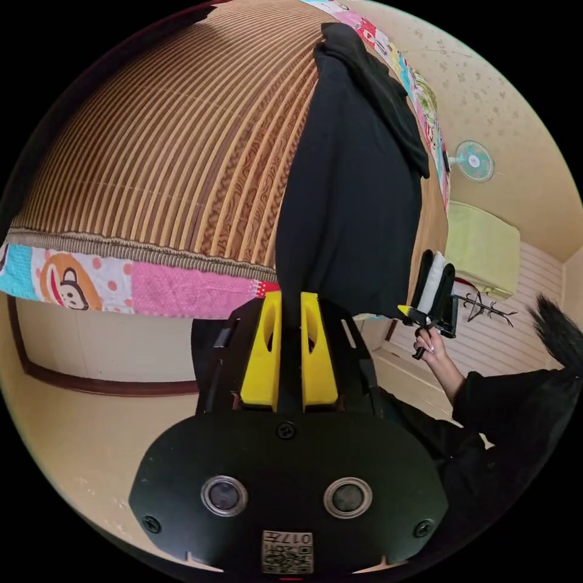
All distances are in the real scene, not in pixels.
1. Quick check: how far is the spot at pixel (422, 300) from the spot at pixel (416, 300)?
around 3.4cm
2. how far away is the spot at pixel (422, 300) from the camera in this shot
around 68.6cm
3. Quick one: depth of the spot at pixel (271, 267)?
around 25.9cm
